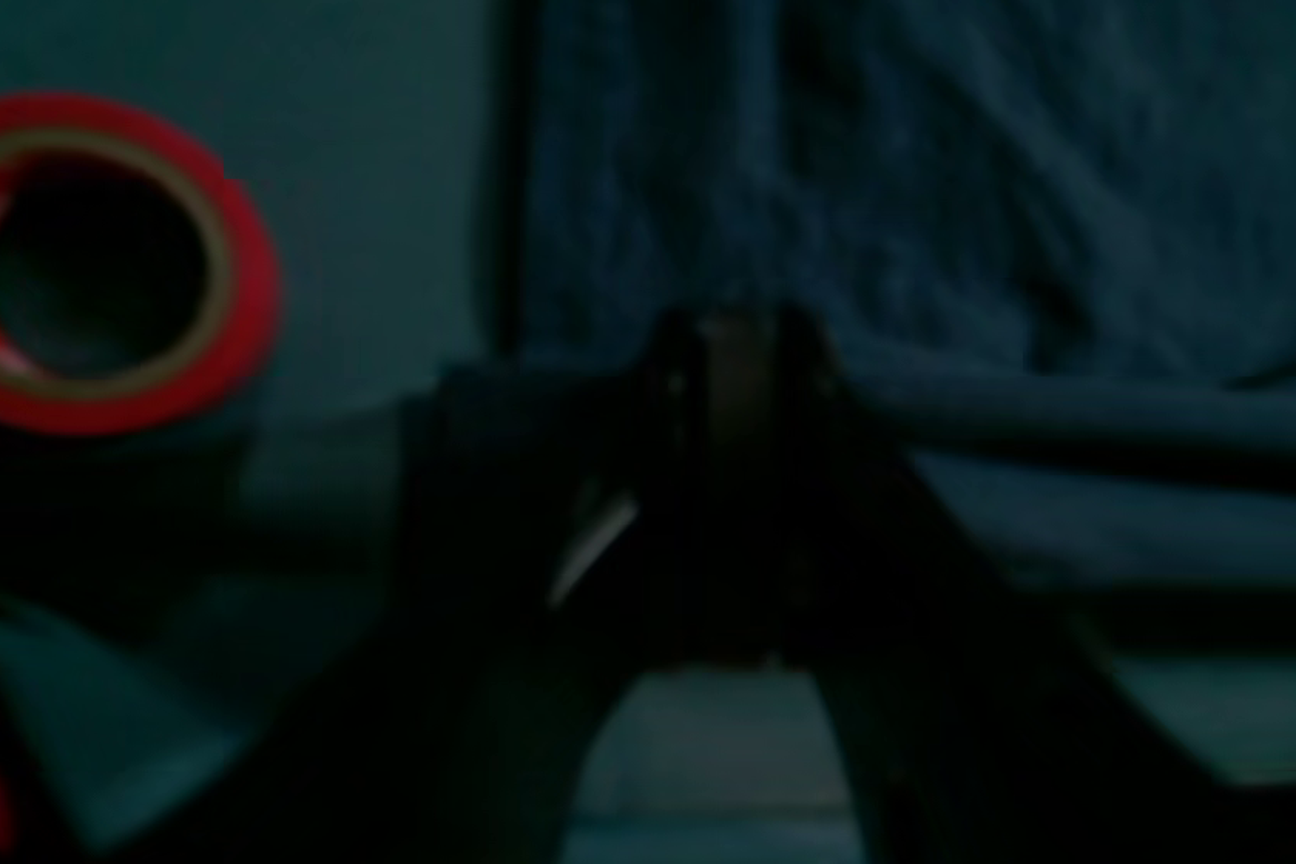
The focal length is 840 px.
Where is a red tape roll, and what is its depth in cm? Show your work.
Location: (20, 135)
Endpoints: (72, 96), (72, 434)
Span in pixels = 434 - 96 = 338 px
Real span ≈ 4.9 cm
Depth = focal length * real span / span in pixels = 840 * 4.9 / 338 = 12.2 cm
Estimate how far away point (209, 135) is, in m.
0.14
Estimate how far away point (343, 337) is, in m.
0.14
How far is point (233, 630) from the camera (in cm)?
14.0
